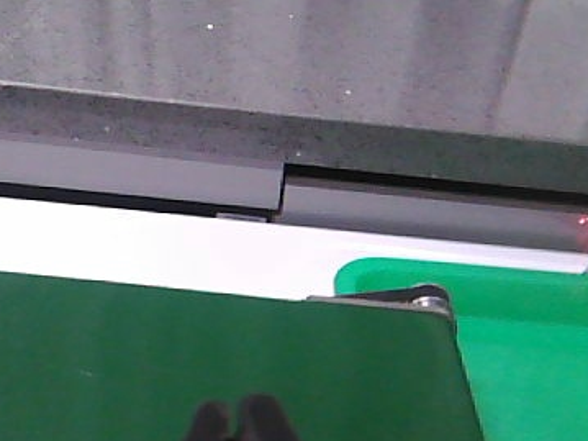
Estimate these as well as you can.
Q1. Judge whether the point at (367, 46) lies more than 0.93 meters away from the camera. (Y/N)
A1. N

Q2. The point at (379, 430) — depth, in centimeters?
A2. The depth is 35.3 centimeters.

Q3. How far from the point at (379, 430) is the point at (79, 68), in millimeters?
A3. Straight line: 362 millimeters.

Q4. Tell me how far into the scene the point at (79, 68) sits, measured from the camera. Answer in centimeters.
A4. The depth is 58.3 centimeters.

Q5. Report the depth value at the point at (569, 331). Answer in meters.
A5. Its depth is about 0.540 meters.

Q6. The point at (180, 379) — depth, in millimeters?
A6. Close to 363 millimeters.

